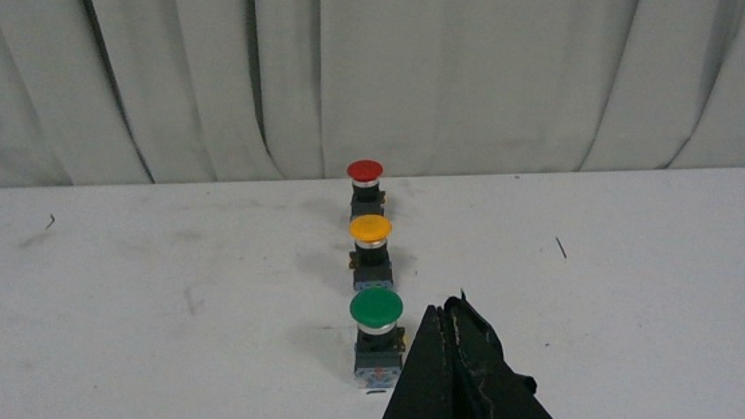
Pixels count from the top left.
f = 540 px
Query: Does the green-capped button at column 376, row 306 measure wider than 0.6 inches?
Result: Yes
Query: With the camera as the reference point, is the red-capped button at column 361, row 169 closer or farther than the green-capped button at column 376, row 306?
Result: Farther
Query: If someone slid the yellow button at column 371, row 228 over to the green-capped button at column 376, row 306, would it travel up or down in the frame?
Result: Down
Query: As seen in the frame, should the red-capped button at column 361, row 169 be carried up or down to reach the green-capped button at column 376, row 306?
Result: Down
